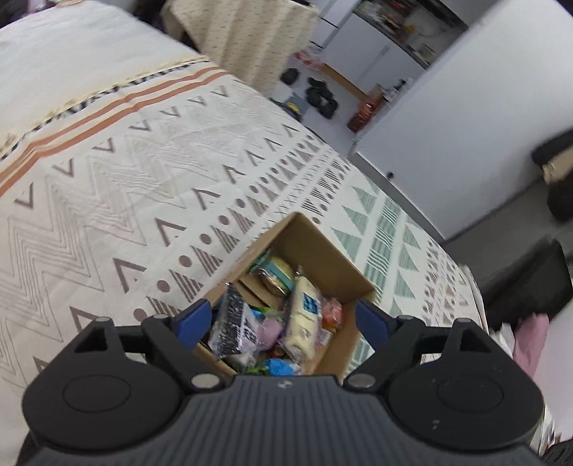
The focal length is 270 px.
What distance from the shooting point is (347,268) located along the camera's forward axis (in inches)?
13.22

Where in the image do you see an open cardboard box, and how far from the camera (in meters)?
(323,247), 0.334 meters

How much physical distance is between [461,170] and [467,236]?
450 mm

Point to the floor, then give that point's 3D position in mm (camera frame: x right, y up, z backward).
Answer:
(343, 130), at (421, 766, -1758)

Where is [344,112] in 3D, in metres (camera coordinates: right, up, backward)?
(0.484, 1.015, -1.935)

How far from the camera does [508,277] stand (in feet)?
2.07

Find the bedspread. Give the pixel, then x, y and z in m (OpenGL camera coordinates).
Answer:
(143, 179), at (-0.207, 0.087, -0.347)

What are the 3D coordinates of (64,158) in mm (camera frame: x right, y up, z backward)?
(-334, 121, -289)

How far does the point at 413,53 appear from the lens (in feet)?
6.04

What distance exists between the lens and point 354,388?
0.06 metres

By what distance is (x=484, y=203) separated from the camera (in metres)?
1.35

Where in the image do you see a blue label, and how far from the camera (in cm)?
(310,303), 32.7 cm

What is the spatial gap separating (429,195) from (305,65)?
1.59m

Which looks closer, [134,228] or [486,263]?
[134,228]

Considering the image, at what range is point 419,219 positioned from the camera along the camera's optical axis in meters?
1.62

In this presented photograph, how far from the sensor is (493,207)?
132.6cm

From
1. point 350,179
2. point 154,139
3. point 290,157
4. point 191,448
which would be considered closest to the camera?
point 191,448

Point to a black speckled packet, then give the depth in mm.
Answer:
(233, 322), 212 mm

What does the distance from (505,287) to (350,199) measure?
61.6cm

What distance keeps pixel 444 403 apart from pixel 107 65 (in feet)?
2.38

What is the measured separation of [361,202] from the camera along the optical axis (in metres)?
0.60

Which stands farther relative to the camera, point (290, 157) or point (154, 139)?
point (290, 157)
